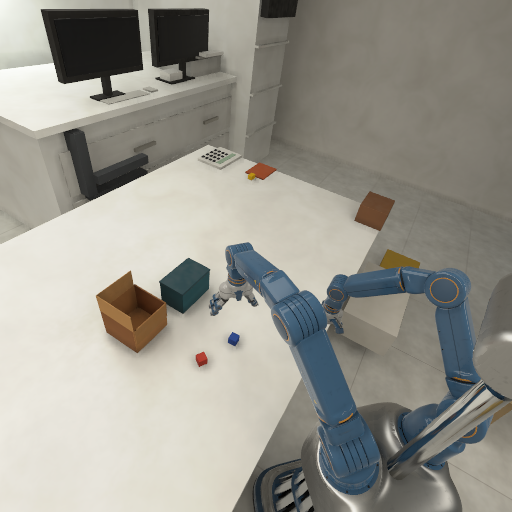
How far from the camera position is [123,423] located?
1.084m

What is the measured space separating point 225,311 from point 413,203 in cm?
345.6

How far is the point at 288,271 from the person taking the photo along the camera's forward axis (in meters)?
1.734

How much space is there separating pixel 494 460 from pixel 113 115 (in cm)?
330.7

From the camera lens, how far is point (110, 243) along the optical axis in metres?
1.724

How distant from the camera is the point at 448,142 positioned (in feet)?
12.852

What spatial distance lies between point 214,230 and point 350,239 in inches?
32.76

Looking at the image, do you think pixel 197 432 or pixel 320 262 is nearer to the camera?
pixel 197 432

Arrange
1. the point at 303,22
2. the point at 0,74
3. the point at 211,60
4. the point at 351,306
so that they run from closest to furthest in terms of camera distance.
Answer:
the point at 351,306, the point at 0,74, the point at 211,60, the point at 303,22

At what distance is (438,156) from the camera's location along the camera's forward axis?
4048mm

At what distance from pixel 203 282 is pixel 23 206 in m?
2.151

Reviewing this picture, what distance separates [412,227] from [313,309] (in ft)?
11.229

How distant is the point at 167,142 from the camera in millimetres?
3076

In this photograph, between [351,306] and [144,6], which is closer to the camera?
[351,306]

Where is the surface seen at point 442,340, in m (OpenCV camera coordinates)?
(0.484, 0.219, 0.851)

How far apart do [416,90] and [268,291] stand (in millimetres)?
4102

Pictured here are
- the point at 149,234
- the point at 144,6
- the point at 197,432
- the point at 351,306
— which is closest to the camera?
the point at 197,432

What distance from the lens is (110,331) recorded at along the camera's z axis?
129.8 centimetres

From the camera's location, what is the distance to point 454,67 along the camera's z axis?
11.573 feet

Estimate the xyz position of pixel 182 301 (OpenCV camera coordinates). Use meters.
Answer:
(-0.311, 0.192, 1.387)

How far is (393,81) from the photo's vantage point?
12.714ft

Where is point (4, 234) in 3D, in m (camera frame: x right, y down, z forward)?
(-2.127, -0.182, 2.773)

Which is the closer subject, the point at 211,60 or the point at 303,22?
the point at 211,60
